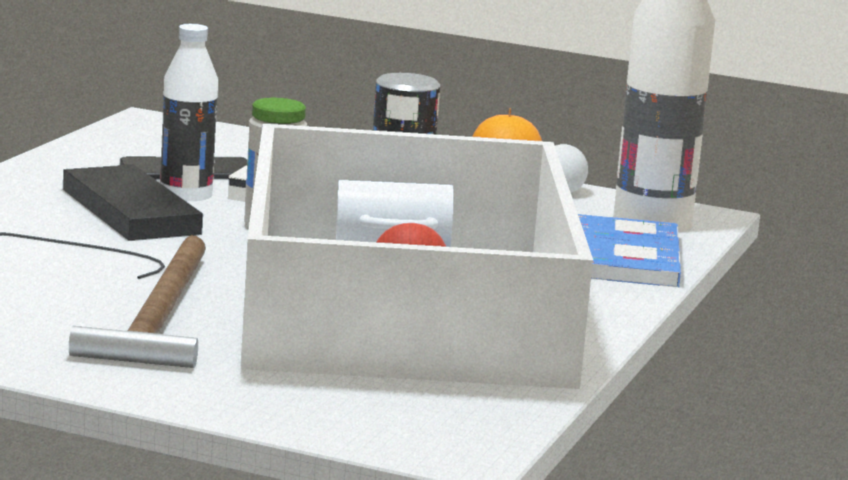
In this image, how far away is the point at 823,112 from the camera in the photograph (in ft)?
21.384

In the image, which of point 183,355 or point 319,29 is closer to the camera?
point 183,355

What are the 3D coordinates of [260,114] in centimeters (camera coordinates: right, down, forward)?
(-16.9, -12.9, 237.2)

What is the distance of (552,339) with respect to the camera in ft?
6.628

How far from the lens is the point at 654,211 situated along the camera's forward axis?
2.511m

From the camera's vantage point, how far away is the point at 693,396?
424.2cm

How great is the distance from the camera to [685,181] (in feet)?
8.234

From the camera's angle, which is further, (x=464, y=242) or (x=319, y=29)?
(x=319, y=29)

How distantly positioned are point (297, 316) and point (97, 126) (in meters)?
0.843

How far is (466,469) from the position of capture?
1.840m

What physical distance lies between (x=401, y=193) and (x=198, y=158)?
0.306 m

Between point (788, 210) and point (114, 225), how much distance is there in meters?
3.349

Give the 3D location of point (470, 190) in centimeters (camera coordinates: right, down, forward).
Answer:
(4.8, -5.1, 238.2)

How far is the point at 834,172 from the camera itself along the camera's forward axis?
19.302ft

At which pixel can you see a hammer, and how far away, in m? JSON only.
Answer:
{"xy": [148, 321], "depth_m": 2.047}

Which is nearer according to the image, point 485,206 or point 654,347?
point 654,347

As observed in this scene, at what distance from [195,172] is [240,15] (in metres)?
4.753

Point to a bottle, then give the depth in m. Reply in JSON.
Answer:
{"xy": [189, 118], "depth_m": 2.472}

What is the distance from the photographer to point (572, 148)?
2622mm
